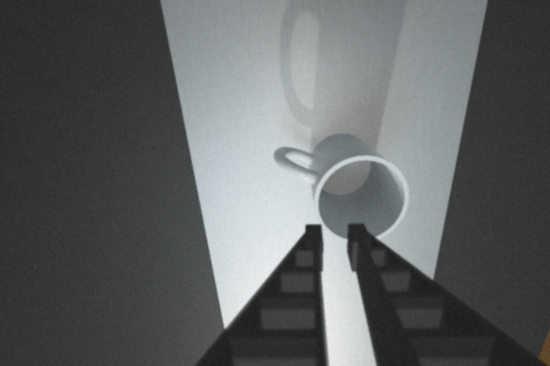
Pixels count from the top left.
Q: If I want the jaws centered on point (194,102) vertically in the wrist view, how far up or down do I go? No need to be exact. Don't use digits.
A: Five centimetres up
Q: If I want the jaws centered on point (60,117) vertically in the wrist view, how far up or down do I go? No need to be exact. Don't use digits.
A: Three centimetres up
Q: Does the mug appear on the right-hand side relative to the gripper? True or false?
A: True
Q: is point (194,102) on the gripper's right side
True or false?
A: False
Q: Looking at this photo, what's the depth of point (60,117)? No need to be exact. Don't use digits.
A: Twenty-seven centimetres
Q: How much left-right adjustment before the fingers are lined up with point (60,117)? No need to be exact. Don't use digits.
A: Twenty-six centimetres to the left
